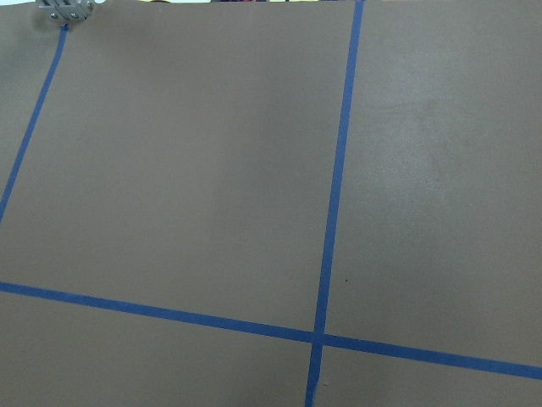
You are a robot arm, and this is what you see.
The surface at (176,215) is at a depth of 43 centimetres.
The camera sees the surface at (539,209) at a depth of 37 centimetres.
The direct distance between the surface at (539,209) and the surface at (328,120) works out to 22 centimetres.
